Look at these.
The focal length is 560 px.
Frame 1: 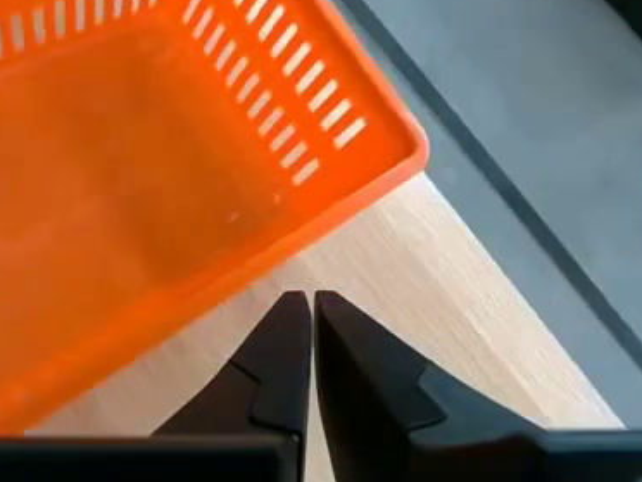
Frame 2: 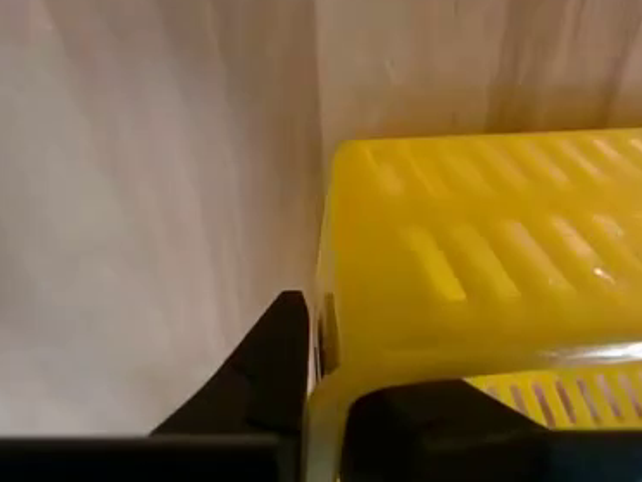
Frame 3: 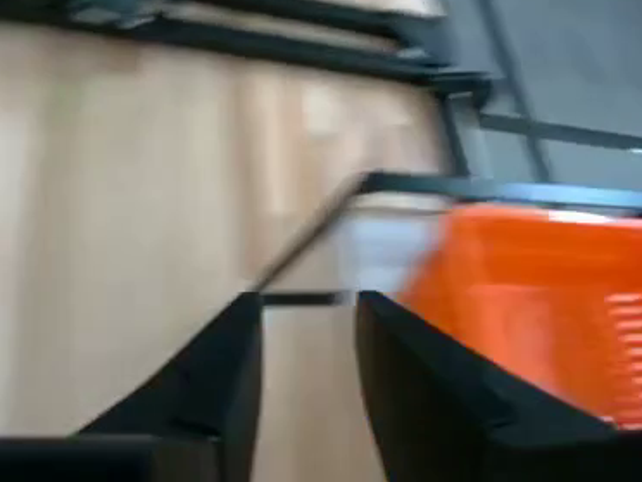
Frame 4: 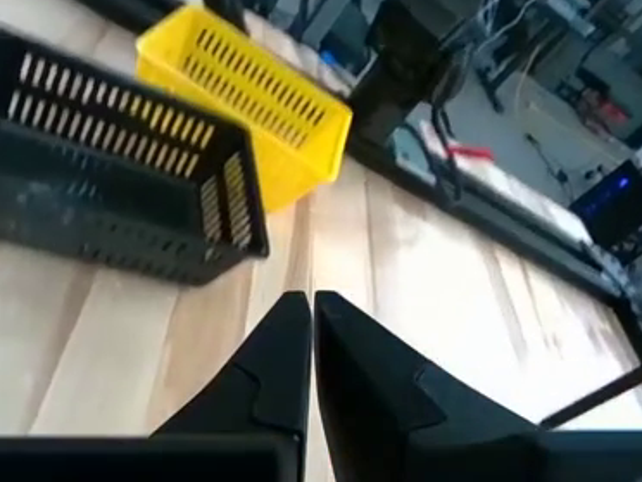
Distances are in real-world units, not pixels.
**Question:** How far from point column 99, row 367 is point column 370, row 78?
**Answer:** Roughly 14.1 inches in a straight line.

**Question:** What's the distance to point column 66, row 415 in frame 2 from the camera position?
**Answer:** Depth: 7.0 inches.

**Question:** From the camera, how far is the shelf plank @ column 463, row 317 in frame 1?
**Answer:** 15.0 inches.

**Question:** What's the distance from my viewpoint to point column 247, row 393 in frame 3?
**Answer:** Somewhere near 3.0 inches.

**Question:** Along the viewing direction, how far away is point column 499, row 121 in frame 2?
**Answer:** 4.6 inches or so.

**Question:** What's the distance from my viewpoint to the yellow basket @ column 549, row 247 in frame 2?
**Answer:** 3.6 inches or so.

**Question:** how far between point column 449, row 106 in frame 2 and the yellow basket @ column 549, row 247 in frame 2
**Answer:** Looks like 1.5 inches.

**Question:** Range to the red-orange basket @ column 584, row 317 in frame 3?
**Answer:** Around 11.9 inches.

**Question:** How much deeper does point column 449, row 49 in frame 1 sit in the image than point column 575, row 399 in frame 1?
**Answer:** 49.7 inches behind.

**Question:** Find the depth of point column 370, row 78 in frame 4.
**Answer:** Around 20.0 inches.

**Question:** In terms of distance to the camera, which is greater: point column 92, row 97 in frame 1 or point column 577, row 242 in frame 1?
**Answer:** I'd go with point column 577, row 242 in frame 1.

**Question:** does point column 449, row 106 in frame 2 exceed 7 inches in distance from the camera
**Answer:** nope

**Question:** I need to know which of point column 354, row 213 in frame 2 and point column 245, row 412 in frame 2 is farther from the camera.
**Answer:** Point column 354, row 213 in frame 2 is the farther one.

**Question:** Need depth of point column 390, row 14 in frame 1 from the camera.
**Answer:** Roughly 63.2 inches.

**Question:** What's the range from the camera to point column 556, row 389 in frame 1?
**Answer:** Roughly 15.5 inches from the viewpoint.

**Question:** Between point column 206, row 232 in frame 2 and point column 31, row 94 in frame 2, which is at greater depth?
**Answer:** Farther: point column 206, row 232 in frame 2

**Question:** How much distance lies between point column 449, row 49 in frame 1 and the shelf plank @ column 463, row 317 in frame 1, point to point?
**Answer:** Approximately 56.7 inches.

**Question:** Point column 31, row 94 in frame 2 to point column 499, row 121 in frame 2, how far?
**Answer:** My estimate is 3.6 inches.

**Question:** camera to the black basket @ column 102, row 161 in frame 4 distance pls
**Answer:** It's 13.1 inches away.

